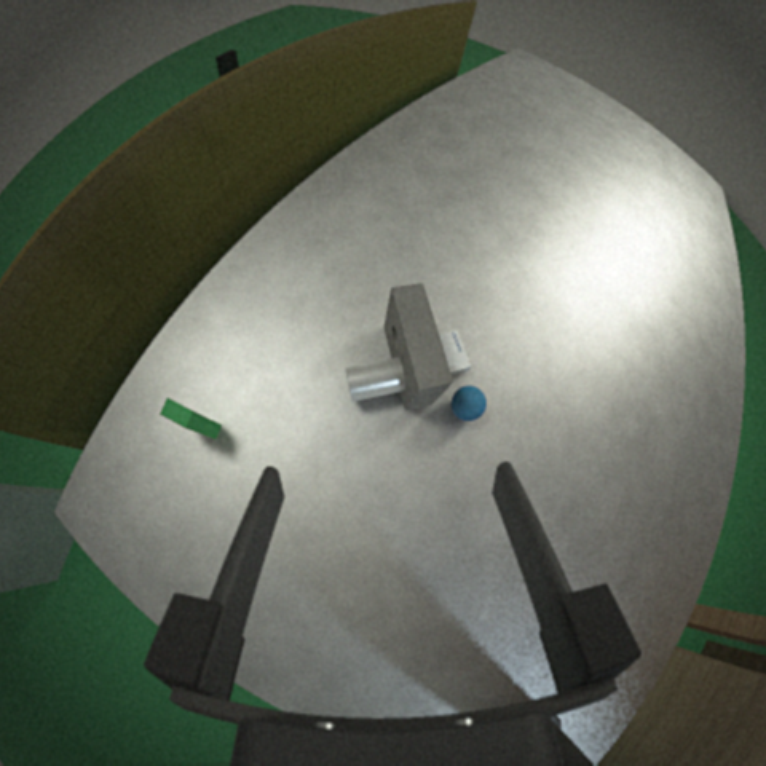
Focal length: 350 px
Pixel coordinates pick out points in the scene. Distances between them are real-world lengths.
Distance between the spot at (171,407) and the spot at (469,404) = 32.1 cm
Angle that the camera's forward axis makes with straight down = 17 degrees
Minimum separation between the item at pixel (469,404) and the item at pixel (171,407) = 27.6 cm
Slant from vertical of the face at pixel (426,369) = 90 degrees
